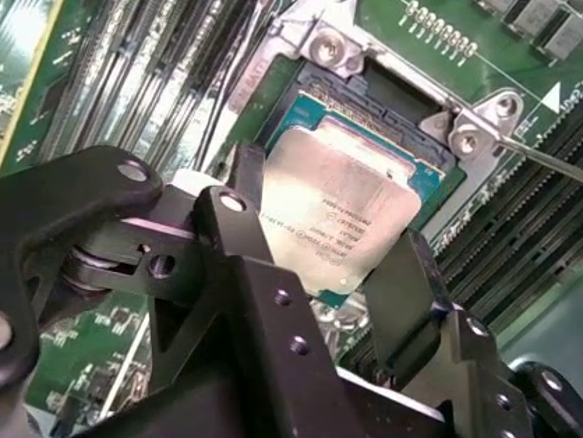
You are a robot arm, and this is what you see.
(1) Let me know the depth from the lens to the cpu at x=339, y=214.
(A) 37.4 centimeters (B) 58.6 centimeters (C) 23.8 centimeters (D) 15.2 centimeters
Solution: D
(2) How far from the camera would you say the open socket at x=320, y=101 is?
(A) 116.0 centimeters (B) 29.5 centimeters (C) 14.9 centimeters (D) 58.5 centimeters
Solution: C
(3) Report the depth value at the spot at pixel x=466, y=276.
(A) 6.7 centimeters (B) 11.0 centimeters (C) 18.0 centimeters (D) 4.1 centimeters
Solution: C
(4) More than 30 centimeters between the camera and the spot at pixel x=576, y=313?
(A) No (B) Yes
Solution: A
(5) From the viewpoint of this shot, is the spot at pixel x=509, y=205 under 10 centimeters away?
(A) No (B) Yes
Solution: A
